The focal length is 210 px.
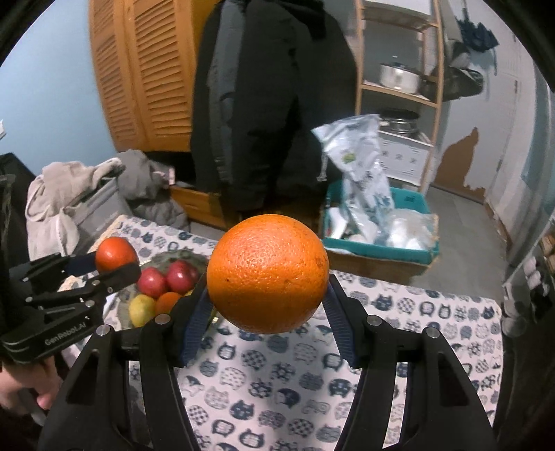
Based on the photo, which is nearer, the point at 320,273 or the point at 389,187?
the point at 320,273

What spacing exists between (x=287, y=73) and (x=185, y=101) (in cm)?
40.0

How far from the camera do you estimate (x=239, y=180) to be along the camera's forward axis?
625 millimetres

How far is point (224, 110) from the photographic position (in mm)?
536

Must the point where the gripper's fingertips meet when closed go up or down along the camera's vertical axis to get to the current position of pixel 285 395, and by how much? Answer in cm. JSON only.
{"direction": "down", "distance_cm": 23.6}

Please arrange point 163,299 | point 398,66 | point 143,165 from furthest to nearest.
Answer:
point 143,165 > point 398,66 > point 163,299

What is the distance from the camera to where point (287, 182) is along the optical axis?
0.688 meters

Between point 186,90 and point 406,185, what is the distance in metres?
0.861

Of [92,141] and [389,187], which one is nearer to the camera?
[389,187]

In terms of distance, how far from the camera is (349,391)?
0.258m

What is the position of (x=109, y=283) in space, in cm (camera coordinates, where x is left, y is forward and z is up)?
(11.9, 12.5, -4.4)

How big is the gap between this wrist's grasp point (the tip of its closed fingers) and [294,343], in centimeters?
26.3

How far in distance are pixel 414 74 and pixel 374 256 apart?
0.627 metres

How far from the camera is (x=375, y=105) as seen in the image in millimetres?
751

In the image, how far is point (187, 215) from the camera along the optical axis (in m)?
1.077

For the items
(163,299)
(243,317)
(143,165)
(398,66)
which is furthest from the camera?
(143,165)

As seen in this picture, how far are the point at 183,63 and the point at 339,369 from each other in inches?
36.50

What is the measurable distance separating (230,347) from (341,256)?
37.0cm

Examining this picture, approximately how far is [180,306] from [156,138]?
3.180ft

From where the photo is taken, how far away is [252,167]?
1.948ft

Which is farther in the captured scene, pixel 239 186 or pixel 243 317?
pixel 239 186

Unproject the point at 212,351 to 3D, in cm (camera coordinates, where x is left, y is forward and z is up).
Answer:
(9.8, 32.2, -22.3)

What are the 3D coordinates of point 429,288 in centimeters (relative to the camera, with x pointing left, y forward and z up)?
(-73.6, 74.1, -29.1)

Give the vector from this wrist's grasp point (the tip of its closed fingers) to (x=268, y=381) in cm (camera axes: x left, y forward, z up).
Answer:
(0.1, 14.7, -21.4)

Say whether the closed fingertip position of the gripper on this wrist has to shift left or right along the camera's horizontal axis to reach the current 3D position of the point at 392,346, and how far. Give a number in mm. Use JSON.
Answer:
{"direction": "right", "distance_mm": 40}

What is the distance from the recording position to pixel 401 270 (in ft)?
1.707

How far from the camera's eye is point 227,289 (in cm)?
8.9
